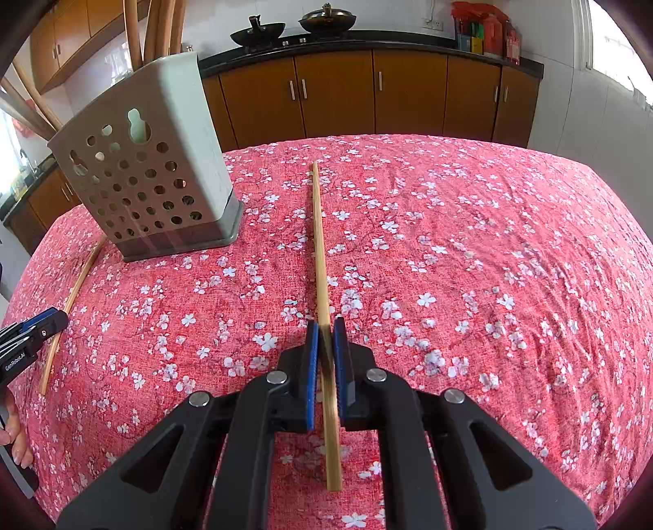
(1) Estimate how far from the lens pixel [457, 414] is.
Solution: 0.056 m
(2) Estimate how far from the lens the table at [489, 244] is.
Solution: 0.165 m
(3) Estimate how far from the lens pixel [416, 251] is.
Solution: 0.167 m
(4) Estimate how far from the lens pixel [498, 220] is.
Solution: 0.182 m
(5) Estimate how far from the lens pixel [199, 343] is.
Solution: 0.135 m
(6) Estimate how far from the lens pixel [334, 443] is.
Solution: 0.093 m
